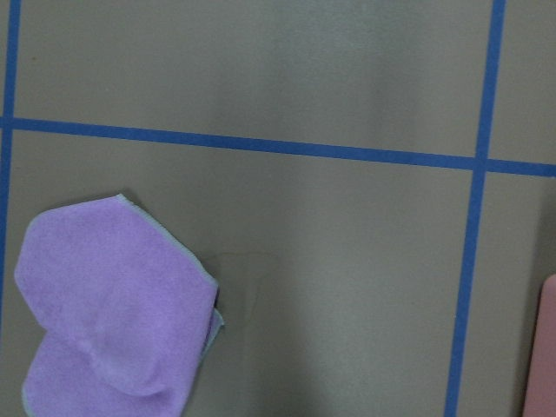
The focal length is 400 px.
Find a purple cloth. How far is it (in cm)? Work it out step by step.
Pixel: (120, 297)
Opposite edges: (33, 313), (214, 301)
Size in pixels = sqrt((214 - 33)**2 + (313 - 301)**2) = 181 px
Physical size ~ 15.9 cm
Distance from the camera = focal length * physical size / size in pixels = 400 * 15.9 / 181 = 35.1 cm
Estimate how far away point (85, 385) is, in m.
0.349
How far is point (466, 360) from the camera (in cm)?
32.8
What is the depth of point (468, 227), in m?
0.323
